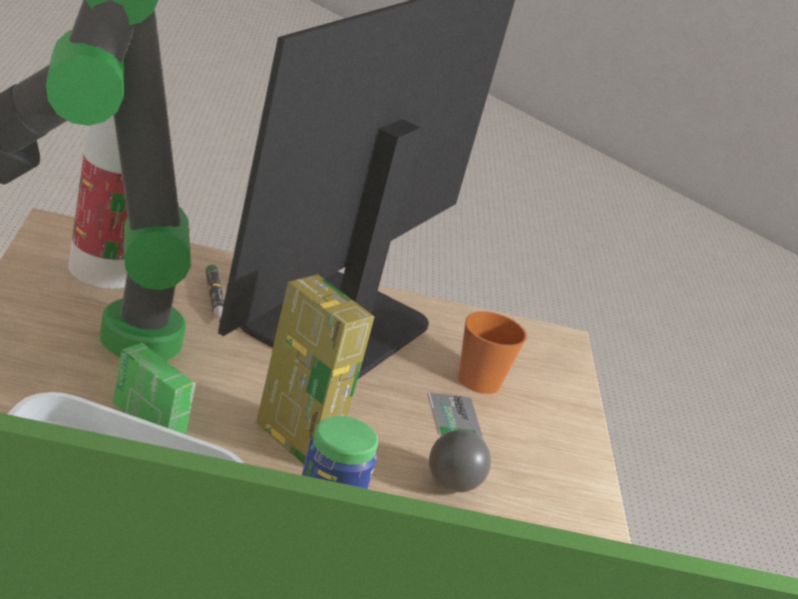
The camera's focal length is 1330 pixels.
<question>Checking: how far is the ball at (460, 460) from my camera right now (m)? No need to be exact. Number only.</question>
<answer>1.4</answer>
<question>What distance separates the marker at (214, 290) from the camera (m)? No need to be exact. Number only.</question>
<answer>1.6</answer>
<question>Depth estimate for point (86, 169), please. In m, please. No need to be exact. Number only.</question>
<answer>1.6</answer>
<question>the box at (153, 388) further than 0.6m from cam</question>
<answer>Yes</answer>
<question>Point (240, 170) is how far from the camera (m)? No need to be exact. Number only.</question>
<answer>3.9</answer>
